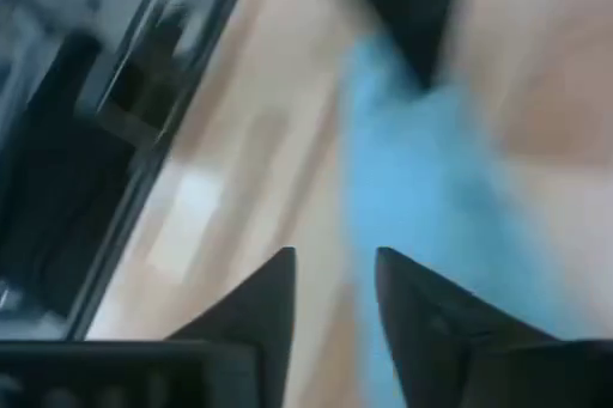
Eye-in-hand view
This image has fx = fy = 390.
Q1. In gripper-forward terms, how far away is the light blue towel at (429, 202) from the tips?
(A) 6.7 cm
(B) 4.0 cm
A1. A

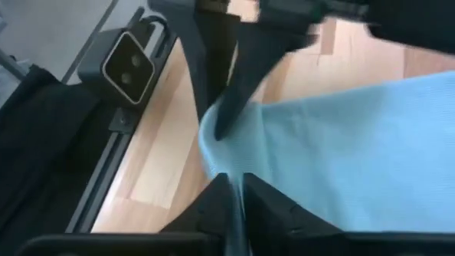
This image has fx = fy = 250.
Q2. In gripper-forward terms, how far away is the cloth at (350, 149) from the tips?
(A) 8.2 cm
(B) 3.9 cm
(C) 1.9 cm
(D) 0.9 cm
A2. B

